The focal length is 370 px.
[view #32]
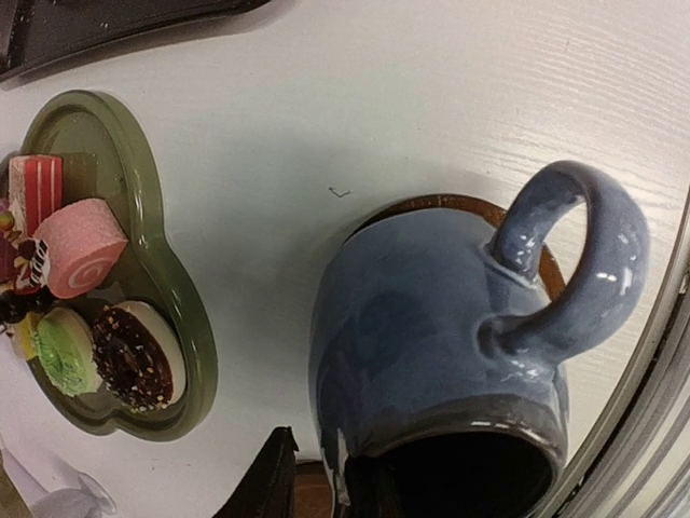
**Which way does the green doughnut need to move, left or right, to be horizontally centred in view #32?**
right

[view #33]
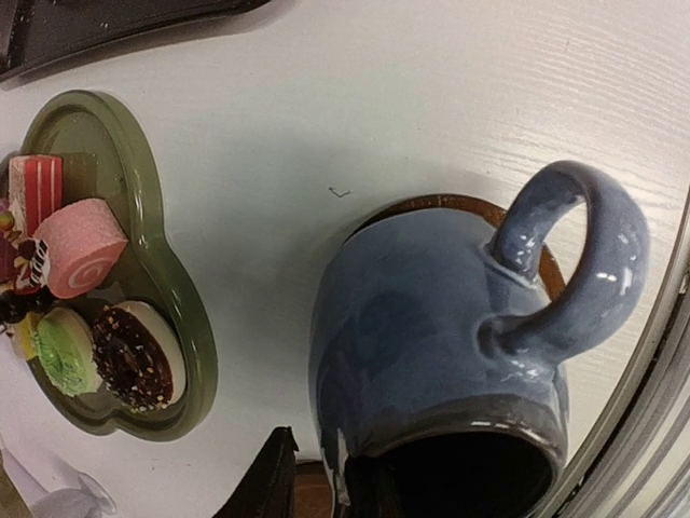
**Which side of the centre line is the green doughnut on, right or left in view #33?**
left

